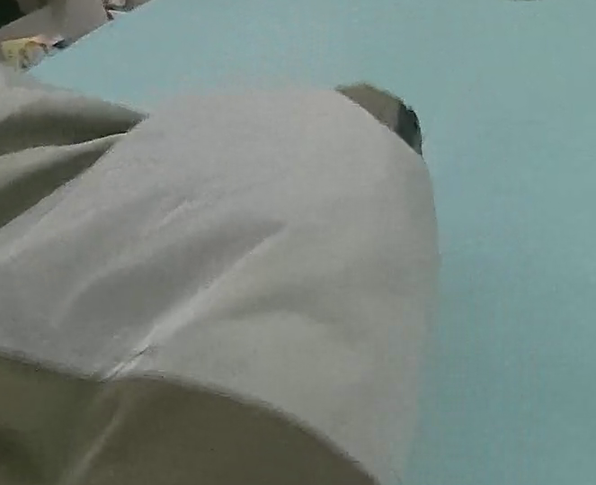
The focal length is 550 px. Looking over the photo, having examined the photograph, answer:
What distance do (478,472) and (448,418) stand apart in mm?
26

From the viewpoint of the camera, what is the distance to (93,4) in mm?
1613

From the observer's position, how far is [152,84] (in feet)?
1.799

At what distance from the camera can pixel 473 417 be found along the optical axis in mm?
203

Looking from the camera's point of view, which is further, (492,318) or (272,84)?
(272,84)

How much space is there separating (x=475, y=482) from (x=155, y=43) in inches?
25.61

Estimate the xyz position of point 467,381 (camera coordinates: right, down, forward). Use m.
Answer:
(0.071, 0.053, 0.217)

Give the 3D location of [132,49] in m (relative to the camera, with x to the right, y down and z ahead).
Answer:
(-0.200, -0.262, 0.678)

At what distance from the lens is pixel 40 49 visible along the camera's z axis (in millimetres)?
1478

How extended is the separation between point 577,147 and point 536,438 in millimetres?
258

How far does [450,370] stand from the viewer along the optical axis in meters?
0.223

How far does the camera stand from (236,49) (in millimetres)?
595

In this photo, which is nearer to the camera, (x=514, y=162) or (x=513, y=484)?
(x=513, y=484)

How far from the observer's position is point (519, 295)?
25.5 centimetres

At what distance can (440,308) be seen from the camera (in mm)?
252

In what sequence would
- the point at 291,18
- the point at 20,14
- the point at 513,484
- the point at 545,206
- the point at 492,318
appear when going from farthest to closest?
the point at 20,14 → the point at 291,18 → the point at 545,206 → the point at 492,318 → the point at 513,484

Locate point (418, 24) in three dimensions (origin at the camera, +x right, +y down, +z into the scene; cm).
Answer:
(14.6, -25.9, 60.9)

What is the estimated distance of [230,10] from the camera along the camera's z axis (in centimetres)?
75.3

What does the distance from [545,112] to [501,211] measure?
163 mm

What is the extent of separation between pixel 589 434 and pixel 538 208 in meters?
0.155

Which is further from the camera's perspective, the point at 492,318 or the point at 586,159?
the point at 586,159

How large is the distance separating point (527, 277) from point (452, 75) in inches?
10.80

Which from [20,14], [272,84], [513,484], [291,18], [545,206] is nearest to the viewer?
[513,484]
